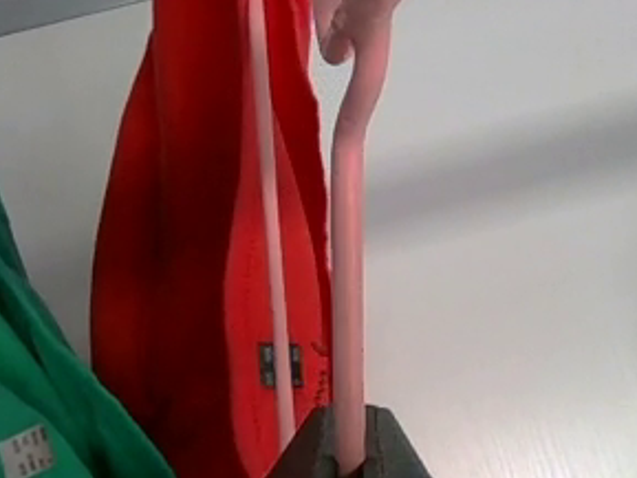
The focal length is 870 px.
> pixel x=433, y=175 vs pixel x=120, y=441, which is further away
pixel x=433, y=175
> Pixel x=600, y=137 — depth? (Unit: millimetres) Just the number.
570
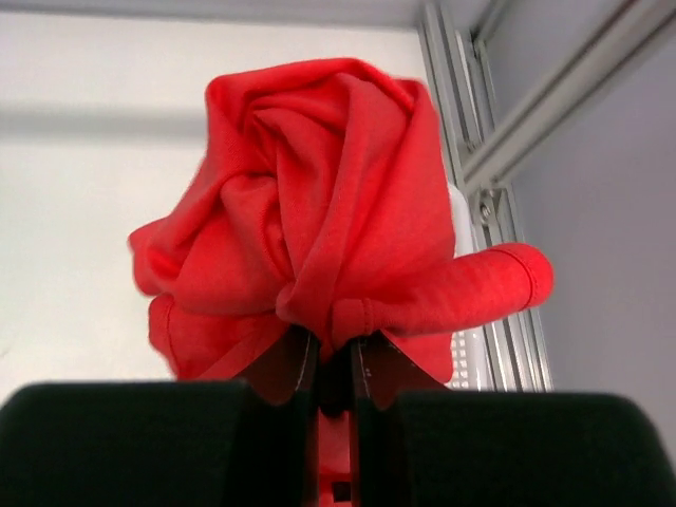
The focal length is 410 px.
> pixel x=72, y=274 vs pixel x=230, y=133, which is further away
pixel x=72, y=274
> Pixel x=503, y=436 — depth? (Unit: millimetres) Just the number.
31
